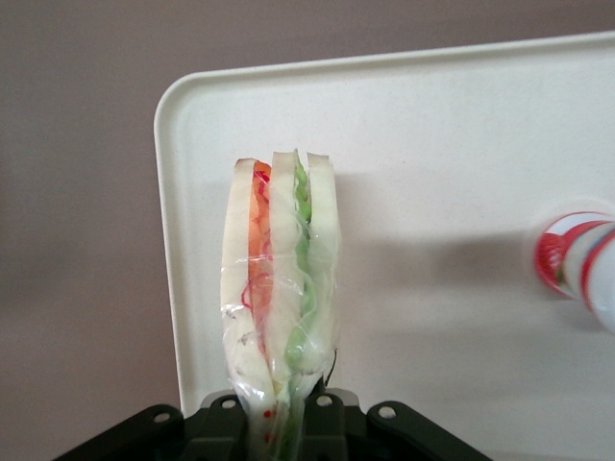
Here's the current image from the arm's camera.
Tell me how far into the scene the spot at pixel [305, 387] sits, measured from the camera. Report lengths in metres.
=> Its depth is about 0.120 metres.
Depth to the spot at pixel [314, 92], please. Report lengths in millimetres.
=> The camera is 224 millimetres from the spot at pixel [314, 92].
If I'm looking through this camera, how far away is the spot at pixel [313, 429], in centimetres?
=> Depth: 9.5 centimetres.
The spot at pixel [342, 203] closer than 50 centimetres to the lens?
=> yes
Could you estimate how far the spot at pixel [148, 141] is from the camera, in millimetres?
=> It's roughly 252 millimetres from the lens.
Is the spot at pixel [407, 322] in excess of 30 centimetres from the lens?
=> no
